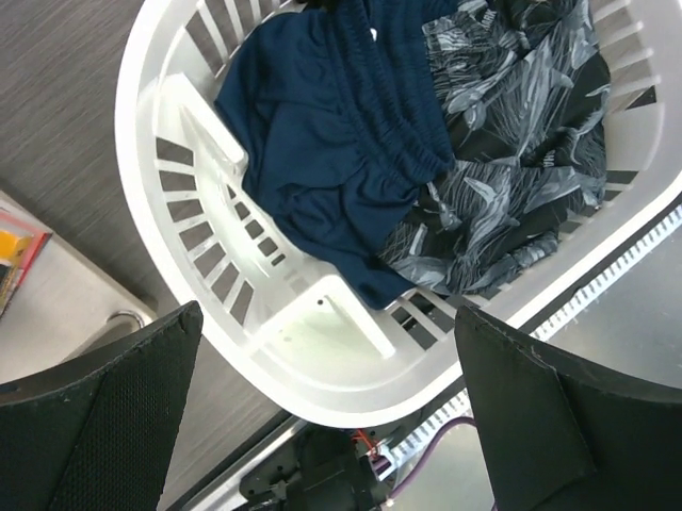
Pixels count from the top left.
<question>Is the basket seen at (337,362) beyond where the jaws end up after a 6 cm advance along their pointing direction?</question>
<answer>Yes</answer>
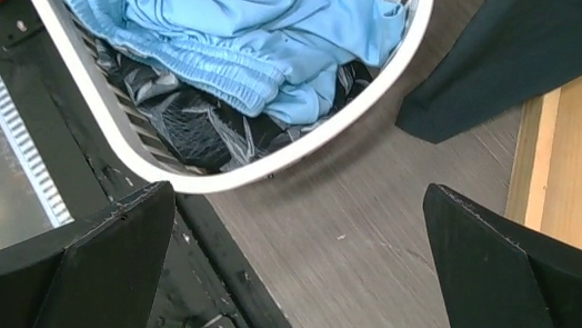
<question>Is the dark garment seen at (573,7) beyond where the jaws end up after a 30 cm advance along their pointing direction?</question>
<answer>No</answer>
